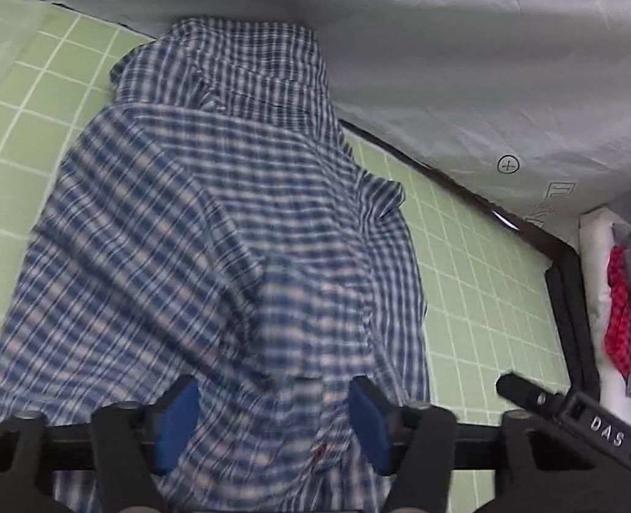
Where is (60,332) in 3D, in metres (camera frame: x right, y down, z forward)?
(-0.102, 0.030, 0.164)

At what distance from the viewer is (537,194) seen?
20.79 inches

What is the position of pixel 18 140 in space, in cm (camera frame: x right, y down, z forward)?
(-16.5, -6.8, 21.4)

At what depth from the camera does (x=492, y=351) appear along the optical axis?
1.349ft

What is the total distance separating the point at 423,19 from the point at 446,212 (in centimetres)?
21.5

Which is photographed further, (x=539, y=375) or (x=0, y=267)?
(x=539, y=375)

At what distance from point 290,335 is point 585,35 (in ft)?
1.343

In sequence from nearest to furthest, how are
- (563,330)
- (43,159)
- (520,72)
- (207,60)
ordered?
(43,159), (207,60), (520,72), (563,330)

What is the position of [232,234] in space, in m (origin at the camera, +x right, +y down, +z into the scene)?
(-0.039, -0.010, 0.217)

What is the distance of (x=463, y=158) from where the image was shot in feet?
1.600

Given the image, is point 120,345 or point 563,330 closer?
point 120,345

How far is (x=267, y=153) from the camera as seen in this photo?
282 millimetres

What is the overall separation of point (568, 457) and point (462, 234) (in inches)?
17.37

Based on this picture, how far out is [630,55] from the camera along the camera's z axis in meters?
0.371

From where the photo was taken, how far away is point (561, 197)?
0.534 m

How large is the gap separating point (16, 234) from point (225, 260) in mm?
105

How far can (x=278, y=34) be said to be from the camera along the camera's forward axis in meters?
0.349

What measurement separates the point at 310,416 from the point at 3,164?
0.203 metres

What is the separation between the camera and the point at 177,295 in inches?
7.62

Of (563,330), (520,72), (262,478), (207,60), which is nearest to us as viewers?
(262,478)

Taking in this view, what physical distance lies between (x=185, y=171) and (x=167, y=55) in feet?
0.329

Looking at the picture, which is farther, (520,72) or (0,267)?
(520,72)

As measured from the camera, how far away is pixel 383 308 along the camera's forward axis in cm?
28.8
